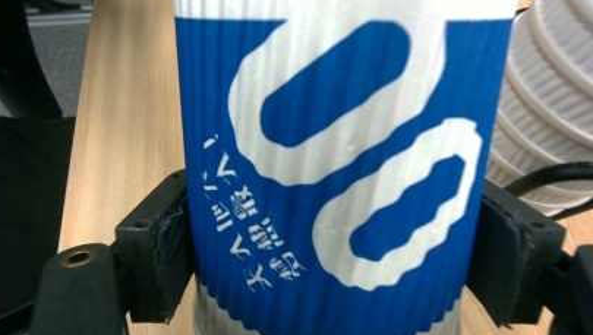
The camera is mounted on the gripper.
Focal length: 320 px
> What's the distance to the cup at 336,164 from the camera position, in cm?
4.9cm.
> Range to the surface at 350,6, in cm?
4.2cm.
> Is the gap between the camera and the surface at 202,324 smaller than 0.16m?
Yes.
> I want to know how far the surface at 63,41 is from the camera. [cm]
104.2cm.
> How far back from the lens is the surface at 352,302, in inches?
2.3in.
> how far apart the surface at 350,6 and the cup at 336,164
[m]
0.022m.
